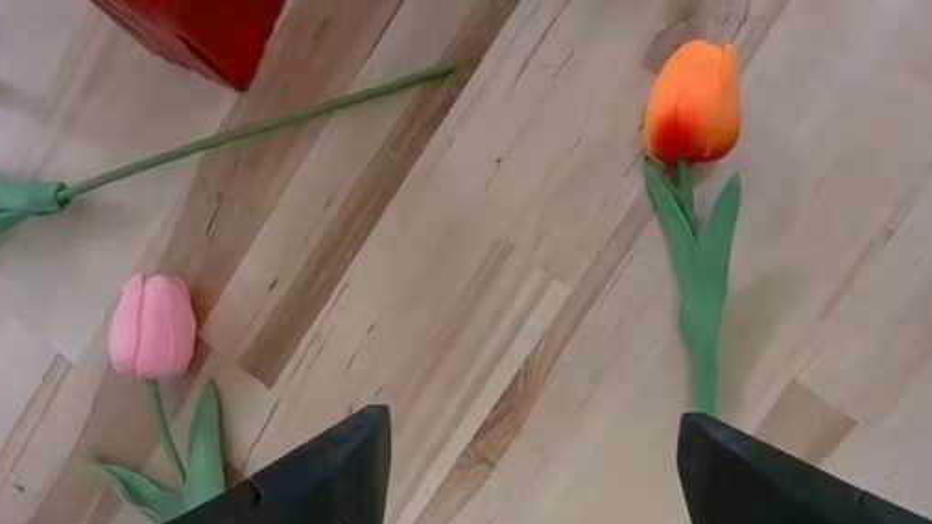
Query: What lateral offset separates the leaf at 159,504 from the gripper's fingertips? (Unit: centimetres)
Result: Probably 16.4 centimetres left.
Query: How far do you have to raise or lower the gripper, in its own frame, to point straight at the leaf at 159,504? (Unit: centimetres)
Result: Go 11.2 centimetres down.
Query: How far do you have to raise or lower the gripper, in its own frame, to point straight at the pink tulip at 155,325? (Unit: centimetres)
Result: The gripper should go 2.6 centimetres down.
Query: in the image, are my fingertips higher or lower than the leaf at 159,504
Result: The fingertips are higher in the image.
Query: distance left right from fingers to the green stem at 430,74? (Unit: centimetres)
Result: 3.7 centimetres left or so.
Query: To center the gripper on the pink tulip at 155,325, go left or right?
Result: I'm going with left.
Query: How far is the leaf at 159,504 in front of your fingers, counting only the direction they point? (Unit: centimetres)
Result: Approximately 13.6 centimetres.
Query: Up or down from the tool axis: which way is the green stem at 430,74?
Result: The gripper should go up.
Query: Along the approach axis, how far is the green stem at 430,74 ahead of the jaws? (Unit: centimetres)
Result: 18.9 centimetres along the approach axis.
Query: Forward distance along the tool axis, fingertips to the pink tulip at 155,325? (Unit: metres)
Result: The pink tulip at 155,325: 0.140 metres.
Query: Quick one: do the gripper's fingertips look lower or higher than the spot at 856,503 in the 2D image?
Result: The gripper's fingertips are higher in the 2D image.
